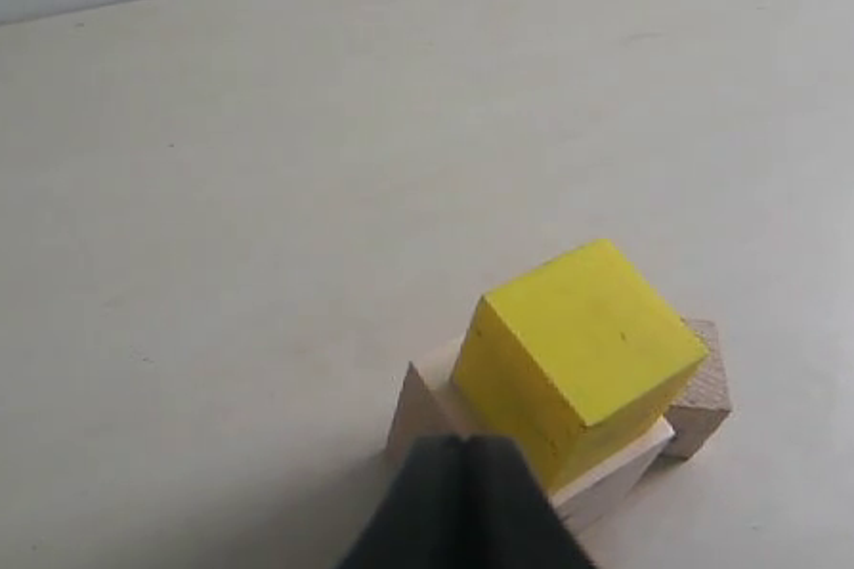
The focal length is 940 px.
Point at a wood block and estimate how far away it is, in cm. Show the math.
Position in the image: (698, 413)
Edges: (688, 457), (718, 329)
Apparent size = √((718 - 688)² + (457 - 329)²) = 131 px
Actual size ≈ 6.4 cm
Distance from the camera = focal length · actual size / apparent size = 940 · 6.4 / 131 = 45.9 cm
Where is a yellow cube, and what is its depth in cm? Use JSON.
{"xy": [574, 358], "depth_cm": 32.1}
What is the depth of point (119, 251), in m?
0.481
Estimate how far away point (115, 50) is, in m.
0.568
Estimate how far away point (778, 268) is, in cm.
55.7
